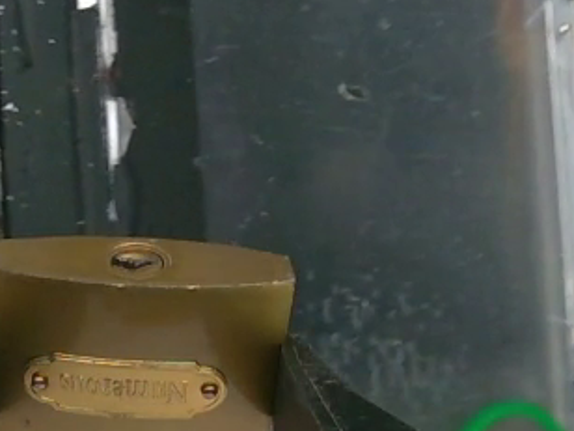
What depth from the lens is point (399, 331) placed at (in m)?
0.548

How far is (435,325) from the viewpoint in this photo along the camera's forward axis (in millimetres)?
574

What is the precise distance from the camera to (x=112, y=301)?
122 millimetres

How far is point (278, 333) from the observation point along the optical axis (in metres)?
0.134

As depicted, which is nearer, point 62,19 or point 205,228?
point 62,19

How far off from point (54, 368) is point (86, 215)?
281 millimetres

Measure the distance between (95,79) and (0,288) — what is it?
310 millimetres

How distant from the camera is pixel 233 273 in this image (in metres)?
0.130

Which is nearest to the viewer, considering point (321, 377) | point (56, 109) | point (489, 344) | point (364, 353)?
point (321, 377)

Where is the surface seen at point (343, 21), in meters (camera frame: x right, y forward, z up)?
(0.038, 0.542, 0.137)

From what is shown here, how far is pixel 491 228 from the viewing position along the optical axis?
2.063 feet

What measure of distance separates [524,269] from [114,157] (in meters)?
0.390

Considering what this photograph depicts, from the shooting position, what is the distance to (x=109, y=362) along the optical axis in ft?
0.420

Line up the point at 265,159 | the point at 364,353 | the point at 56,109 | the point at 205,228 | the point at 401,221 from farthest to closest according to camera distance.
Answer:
1. the point at 401,221
2. the point at 364,353
3. the point at 265,159
4. the point at 205,228
5. the point at 56,109

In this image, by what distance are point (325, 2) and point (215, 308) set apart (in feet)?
1.442

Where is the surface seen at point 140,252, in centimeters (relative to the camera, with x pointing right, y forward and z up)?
(-2.7, 13.2, -0.7)

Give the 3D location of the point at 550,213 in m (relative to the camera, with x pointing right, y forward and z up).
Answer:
(0.228, 0.686, 0.000)

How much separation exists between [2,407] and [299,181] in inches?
14.85

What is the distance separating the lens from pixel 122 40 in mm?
424

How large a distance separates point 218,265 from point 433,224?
1.537 feet

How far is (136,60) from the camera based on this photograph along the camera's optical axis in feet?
1.407

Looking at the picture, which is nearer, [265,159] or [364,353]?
[265,159]

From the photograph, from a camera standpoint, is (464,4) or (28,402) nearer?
(28,402)
